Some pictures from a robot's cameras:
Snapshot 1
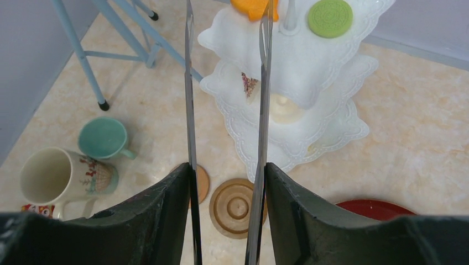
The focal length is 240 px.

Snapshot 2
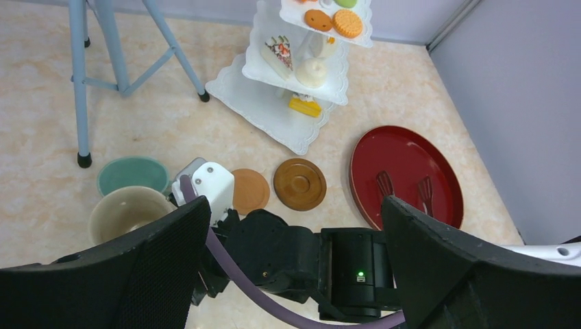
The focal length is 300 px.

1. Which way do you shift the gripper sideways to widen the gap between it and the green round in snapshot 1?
Left
